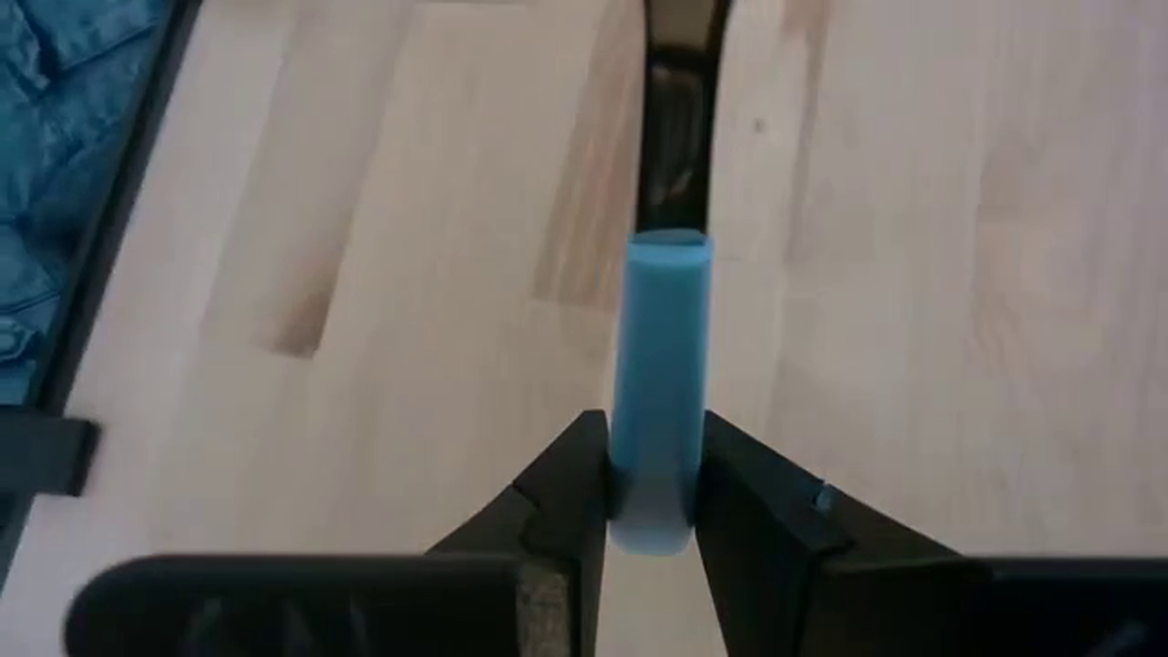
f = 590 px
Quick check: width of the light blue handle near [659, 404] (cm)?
1.1cm
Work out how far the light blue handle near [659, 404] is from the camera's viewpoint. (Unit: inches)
3.1in
